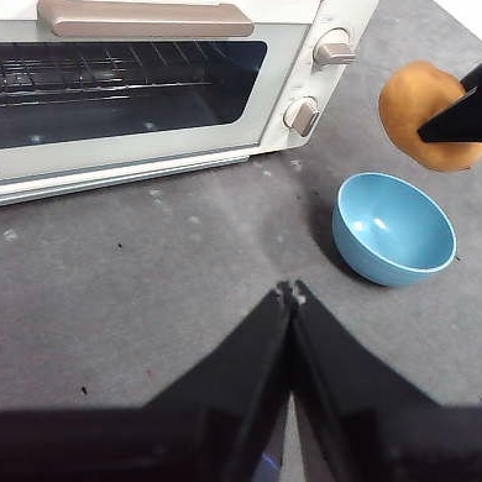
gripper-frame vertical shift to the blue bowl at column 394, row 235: Down 17 cm
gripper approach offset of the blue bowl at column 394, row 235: 40 cm
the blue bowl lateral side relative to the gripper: Right
